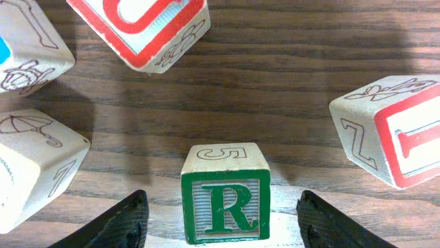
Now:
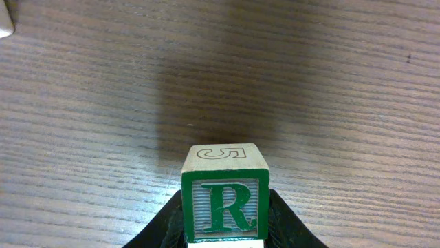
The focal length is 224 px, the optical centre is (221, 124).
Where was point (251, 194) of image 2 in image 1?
moved
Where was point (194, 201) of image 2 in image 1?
moved
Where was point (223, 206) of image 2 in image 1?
moved
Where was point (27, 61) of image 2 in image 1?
out of view
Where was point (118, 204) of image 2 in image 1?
out of view
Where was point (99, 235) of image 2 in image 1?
out of view
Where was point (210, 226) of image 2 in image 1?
moved
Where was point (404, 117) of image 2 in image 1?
out of view
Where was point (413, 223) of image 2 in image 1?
out of view
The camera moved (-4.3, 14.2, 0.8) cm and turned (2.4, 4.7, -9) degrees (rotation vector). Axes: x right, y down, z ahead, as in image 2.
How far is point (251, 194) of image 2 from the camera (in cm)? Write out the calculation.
In image 1: it moved, so can't triangulate
Depth: about 7.3 cm
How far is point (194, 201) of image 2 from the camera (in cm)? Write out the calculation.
In image 1: it moved, so can't triangulate
Depth: about 7.3 cm
